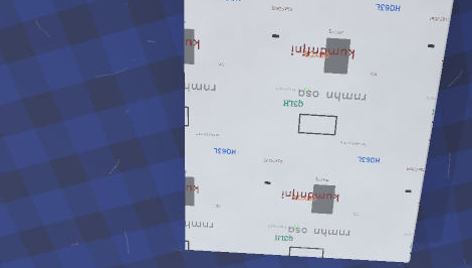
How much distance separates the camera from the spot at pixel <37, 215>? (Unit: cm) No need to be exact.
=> about 28 cm
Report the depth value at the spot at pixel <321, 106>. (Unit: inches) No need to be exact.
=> about 9 in
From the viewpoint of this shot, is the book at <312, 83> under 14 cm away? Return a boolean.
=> false
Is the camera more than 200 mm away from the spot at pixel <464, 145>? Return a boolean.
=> true
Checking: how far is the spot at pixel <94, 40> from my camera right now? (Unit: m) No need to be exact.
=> about 0.25 m
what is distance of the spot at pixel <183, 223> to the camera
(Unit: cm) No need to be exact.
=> about 27 cm
